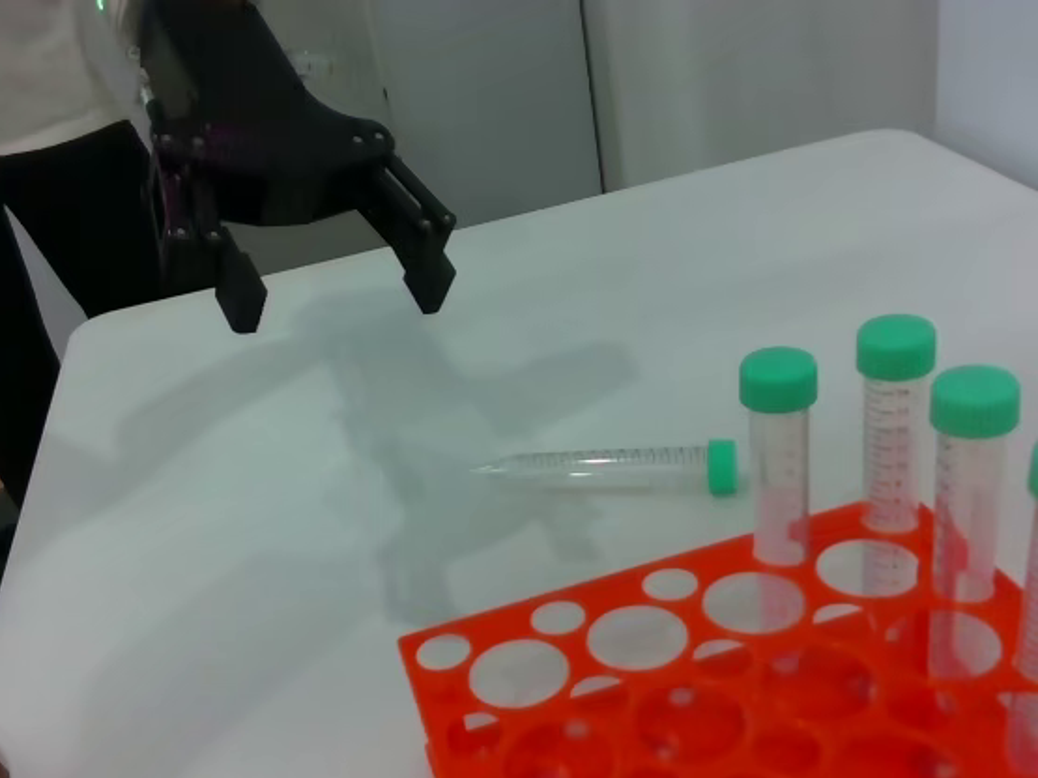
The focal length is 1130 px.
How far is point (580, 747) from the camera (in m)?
0.32
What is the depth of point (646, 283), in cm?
72.7
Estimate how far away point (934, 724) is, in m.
0.30
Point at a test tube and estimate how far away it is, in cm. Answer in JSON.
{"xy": [778, 378], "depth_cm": 31.9}
